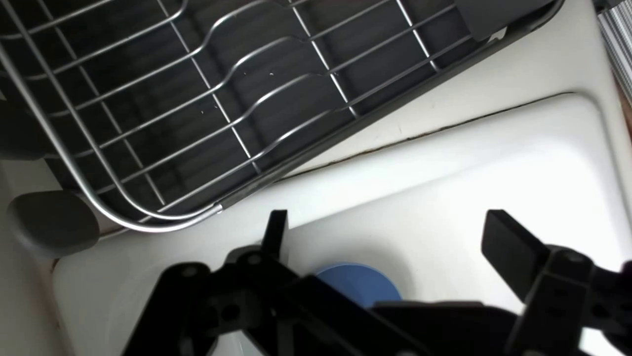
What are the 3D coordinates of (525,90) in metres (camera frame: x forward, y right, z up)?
(0.387, 0.221, 0.096)

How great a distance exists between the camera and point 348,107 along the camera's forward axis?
1.012 feet

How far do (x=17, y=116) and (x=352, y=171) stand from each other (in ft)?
0.826

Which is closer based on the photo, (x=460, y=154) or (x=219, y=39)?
(x=219, y=39)

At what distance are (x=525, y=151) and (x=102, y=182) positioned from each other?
388 millimetres

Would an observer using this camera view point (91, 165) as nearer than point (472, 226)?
Yes

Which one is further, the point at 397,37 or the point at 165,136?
the point at 397,37

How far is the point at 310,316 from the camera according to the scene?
8.3 centimetres

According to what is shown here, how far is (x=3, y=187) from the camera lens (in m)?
0.282

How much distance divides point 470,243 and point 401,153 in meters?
0.277

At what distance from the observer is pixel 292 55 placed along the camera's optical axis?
0.985 feet

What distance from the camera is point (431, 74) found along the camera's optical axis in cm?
31.8

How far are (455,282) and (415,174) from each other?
0.286 meters

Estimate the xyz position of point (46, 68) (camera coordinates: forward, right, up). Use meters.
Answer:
(0.227, -0.170, 0.070)

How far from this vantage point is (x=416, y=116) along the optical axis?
0.365 m

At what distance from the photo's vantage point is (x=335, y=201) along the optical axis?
13.55 inches

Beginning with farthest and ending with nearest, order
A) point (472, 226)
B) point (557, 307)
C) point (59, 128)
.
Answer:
1. point (472, 226)
2. point (59, 128)
3. point (557, 307)

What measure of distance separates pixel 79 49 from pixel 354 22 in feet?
0.707

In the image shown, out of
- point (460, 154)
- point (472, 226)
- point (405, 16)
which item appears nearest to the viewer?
point (405, 16)

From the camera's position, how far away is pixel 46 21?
10.26 inches

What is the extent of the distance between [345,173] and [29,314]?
0.276 meters

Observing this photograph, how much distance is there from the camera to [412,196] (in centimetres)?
54.5

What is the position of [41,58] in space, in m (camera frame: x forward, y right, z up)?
(0.227, -0.173, 0.076)
